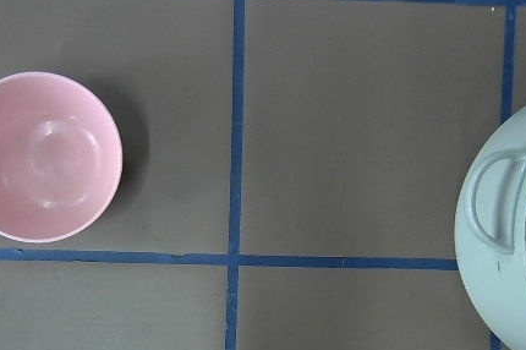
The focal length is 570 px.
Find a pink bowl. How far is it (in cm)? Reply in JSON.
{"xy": [36, 157], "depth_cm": 49.6}
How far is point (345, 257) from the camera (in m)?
0.509
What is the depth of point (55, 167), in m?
0.497
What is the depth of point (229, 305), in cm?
50.8
